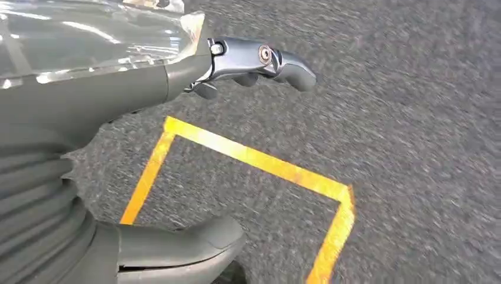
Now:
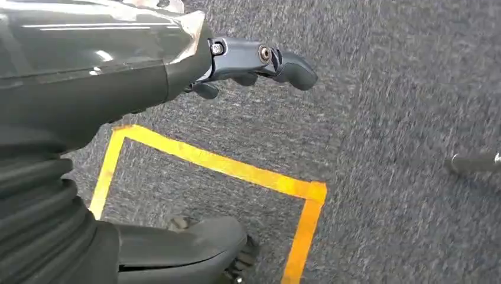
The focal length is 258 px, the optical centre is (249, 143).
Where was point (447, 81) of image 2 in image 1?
[498, 169]
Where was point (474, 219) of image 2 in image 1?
out of view
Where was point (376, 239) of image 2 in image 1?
out of view
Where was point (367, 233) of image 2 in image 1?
out of view
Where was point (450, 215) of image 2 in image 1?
out of view
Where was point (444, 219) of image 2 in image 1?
out of view
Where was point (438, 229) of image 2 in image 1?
out of view
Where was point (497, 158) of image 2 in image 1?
out of view
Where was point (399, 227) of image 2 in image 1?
out of view
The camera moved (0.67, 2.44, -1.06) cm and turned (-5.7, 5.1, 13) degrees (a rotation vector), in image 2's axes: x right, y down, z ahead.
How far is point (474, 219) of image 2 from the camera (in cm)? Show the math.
In image 1: out of view, so can't triangulate
Estimated depth ~ 46.7 cm
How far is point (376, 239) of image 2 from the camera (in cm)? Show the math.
In image 1: out of view, so can't triangulate
Estimated depth ~ 48.3 cm
